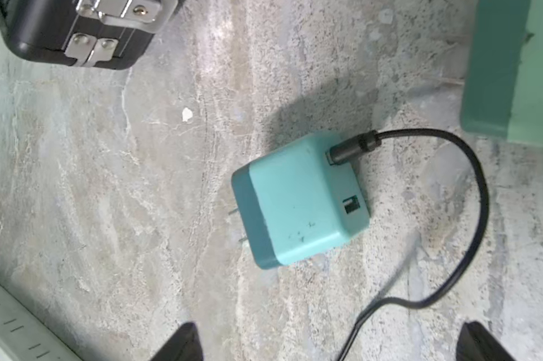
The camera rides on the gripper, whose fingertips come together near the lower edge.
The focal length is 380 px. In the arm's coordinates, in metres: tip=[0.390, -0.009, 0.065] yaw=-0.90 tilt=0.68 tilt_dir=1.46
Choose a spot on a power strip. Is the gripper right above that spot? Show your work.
Power strip: at (26, 338)
Spot straight below the gripper: (403, 267)
Error right in the picture: about -0.287 m
Error up in the picture: about -0.098 m
Picture right, in the arm's axes = (cos(yaw), sin(yaw)) = (cos(-0.90), sin(-0.90)) = (0.622, -0.783)
Picture up, in the arm's axes = (-sin(yaw), cos(yaw)) = (0.783, 0.622)
Move = error right * picture right + error up * picture up = -0.287 * (0.622, -0.783) + (-0.098) * (0.783, 0.622) = (-0.255, 0.164) m
New position = tip + move = (0.390, -0.009) + (-0.255, 0.164) = (0.135, 0.155) m
Distance to move = sqrt((-0.255)^2 + 0.164^2) = 0.303 m
Lined up (within 0.02 m)? 0.303 >= 0.02, so no
